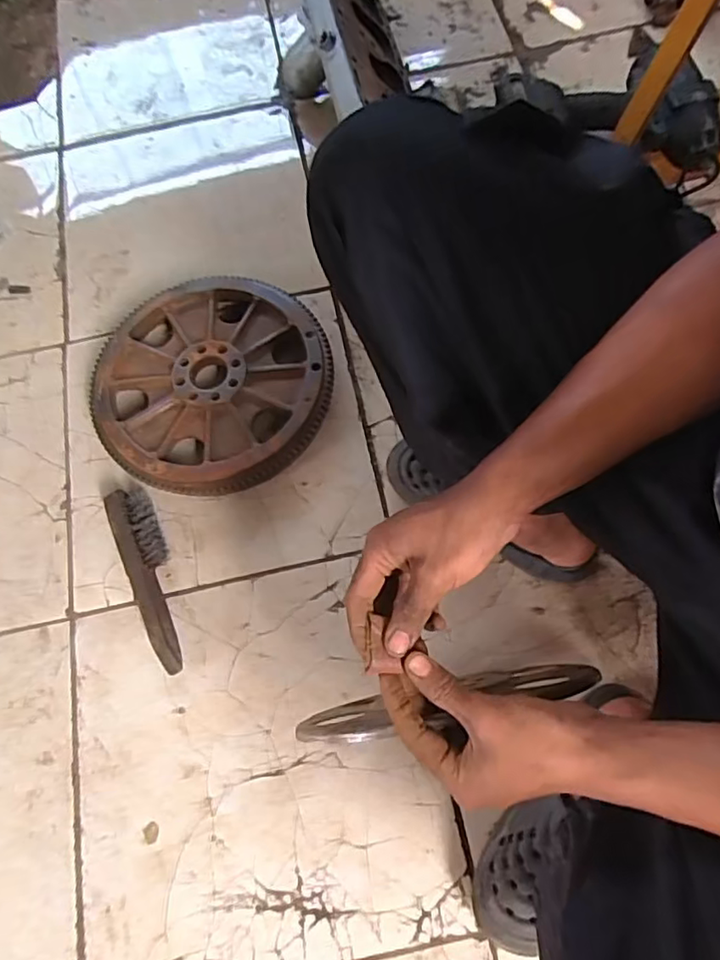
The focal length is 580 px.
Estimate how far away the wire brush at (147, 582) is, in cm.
71.8
